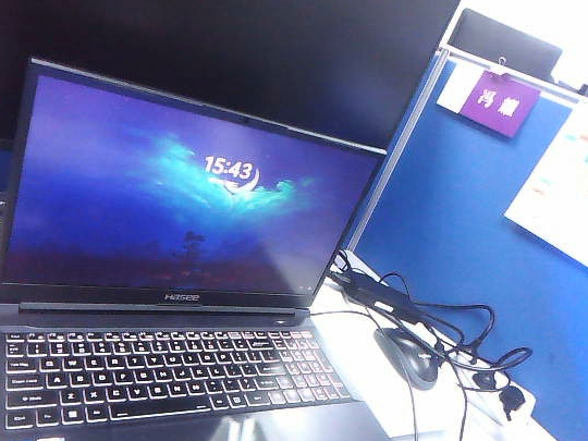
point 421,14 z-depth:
65 cm
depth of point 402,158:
100 cm
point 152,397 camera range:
44 cm
